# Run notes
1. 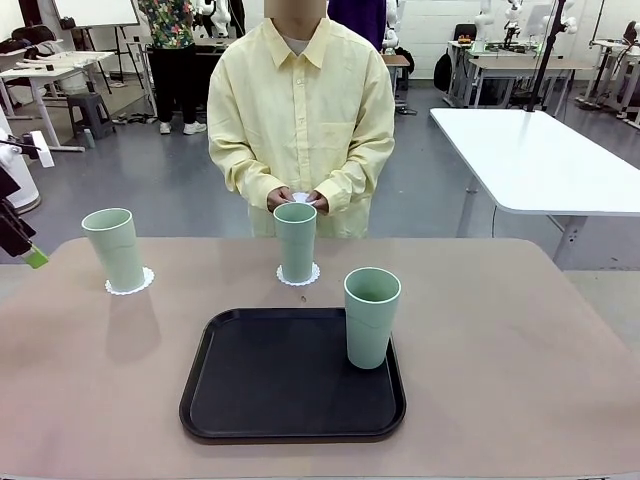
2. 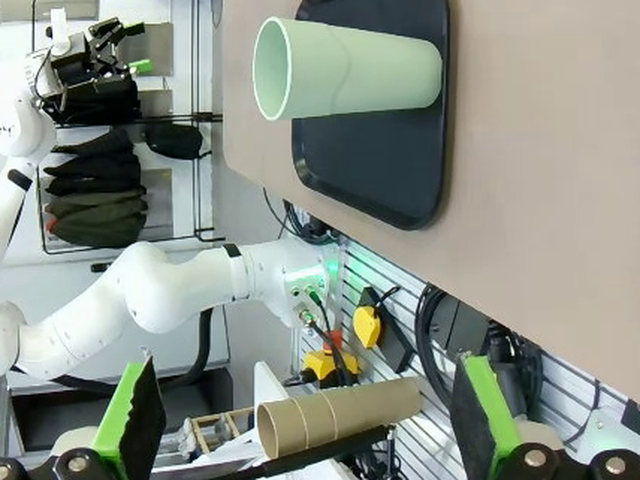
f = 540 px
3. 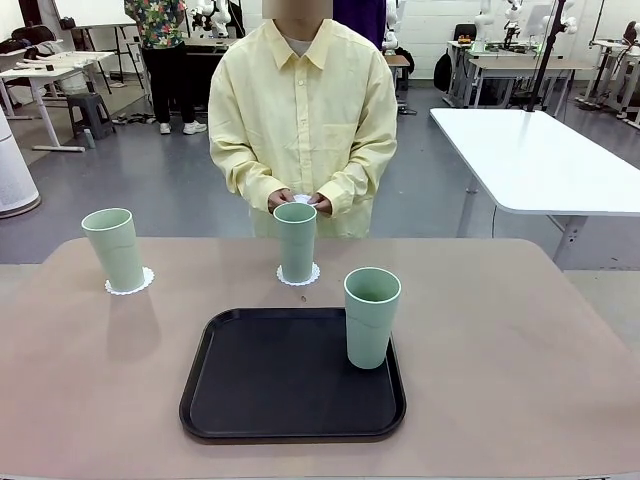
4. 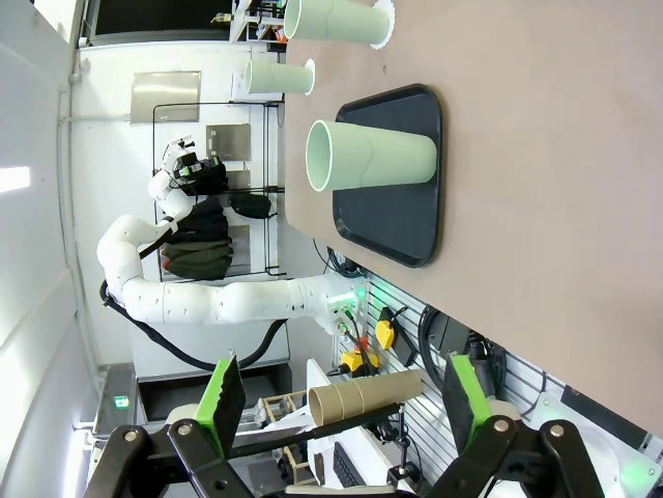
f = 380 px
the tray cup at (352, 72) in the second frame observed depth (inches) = 16.7
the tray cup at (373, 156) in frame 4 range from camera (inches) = 16.8
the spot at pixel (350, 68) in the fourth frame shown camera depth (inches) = 26.3
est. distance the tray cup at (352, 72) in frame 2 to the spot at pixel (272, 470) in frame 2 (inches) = 20.7
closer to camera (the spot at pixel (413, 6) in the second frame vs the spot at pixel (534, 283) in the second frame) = spot at pixel (534, 283) in the second frame
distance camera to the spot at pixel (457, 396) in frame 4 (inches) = 4.9
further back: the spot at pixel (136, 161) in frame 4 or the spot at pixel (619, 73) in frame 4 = spot at pixel (136, 161) in frame 4
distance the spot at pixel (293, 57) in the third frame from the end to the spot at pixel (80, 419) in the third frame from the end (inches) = 221.4
